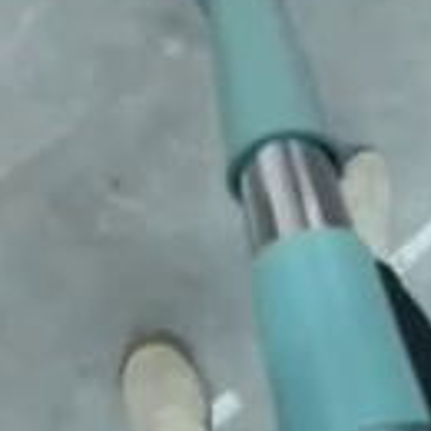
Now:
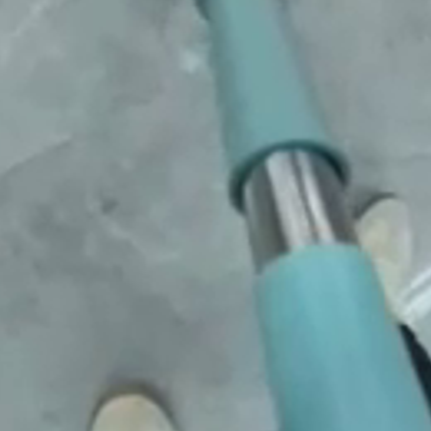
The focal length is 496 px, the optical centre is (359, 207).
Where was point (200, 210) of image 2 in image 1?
[197, 179]
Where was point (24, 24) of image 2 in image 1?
[20, 33]
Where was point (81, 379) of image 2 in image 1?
[109, 335]
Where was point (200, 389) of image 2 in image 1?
[215, 335]
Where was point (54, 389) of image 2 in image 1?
[86, 349]
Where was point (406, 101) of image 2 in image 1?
[376, 60]
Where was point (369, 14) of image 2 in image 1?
out of view
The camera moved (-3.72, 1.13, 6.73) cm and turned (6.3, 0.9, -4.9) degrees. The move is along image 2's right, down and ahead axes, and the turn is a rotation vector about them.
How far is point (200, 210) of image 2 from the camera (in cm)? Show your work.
Same point in image 1: (197, 179)
Lens distortion: too large to triangulate
Depth: about 56.8 cm
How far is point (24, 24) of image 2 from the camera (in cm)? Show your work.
Same point in image 1: (20, 33)
Lens distortion: too large to triangulate
Depth: about 46.8 cm
